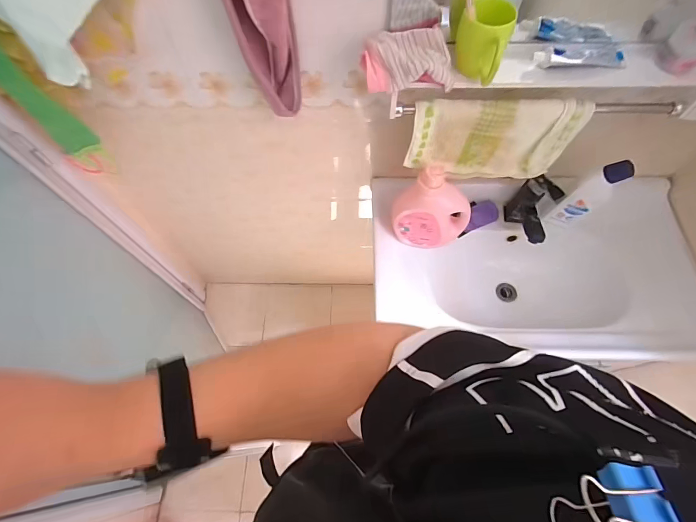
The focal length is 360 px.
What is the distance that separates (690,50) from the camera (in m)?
0.610

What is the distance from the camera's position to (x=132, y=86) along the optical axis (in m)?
0.733

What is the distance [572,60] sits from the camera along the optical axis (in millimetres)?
631

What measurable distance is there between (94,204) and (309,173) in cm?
57.2

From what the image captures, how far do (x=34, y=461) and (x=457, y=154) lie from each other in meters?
0.802

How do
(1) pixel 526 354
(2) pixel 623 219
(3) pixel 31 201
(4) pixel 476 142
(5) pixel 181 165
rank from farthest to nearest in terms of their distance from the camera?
(2) pixel 623 219
(5) pixel 181 165
(4) pixel 476 142
(3) pixel 31 201
(1) pixel 526 354

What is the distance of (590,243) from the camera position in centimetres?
96.6

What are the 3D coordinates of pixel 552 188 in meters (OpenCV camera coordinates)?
(0.508, -0.181, 0.889)

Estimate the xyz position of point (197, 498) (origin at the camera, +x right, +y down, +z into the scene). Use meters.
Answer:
(-0.586, 0.930, 1.396)

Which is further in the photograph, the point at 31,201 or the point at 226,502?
the point at 226,502

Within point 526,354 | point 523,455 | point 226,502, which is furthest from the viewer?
point 226,502

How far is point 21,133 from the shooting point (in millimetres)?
740

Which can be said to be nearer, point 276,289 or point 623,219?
point 623,219

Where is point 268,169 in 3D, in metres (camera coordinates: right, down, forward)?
(-0.226, -0.259, 1.012)

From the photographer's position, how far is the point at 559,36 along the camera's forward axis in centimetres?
66.7

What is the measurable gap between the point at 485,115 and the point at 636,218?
0.715 m

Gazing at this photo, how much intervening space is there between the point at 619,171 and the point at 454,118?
1.371 ft

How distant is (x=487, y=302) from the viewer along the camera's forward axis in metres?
1.100

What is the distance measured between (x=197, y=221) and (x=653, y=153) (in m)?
1.384

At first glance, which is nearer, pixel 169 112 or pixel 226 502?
pixel 169 112

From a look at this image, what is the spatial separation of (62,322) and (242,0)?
667 millimetres

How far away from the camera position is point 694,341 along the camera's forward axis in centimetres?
89.2

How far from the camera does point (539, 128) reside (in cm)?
73.1
